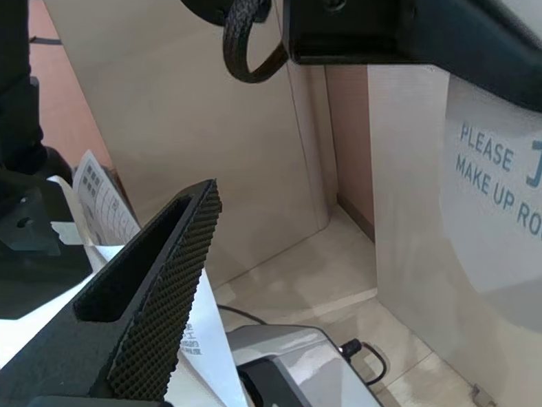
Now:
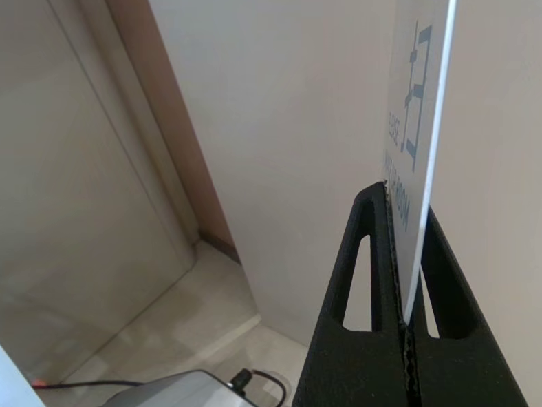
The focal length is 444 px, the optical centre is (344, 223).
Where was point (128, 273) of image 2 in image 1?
[270, 220]
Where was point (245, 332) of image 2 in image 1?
[359, 302]
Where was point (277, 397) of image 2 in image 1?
[376, 371]
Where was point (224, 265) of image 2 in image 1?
[353, 233]
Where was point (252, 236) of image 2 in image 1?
[394, 218]
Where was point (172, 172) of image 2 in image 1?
[329, 136]
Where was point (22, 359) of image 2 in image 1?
hidden
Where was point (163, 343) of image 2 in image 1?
[285, 290]
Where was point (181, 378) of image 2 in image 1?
[301, 330]
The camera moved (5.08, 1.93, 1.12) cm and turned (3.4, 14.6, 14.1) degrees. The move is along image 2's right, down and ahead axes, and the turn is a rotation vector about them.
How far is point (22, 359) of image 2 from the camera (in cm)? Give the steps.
Same point in image 1: hidden, so can't triangulate
Depth ≈ 84.2 cm
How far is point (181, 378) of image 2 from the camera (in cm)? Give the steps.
Same point in image 1: (301, 330)
Lens distortion: small
Corrected for the turn = (301, 330) rotated by (-3.4, -14.6, -14.1) degrees = (214, 387)
Shift in x = 214 − 181 = 33 px
Pixels from centre = 214 − 344 = -130 px
Depth = (focal length × move right − pixels from centre × move ahead) / shift = (444 × 5.08 − (-130) × 1.12) / 33 = (2255.52 − (-145.6)) / 33 = 2401.12 / 33 = 72.8 cm
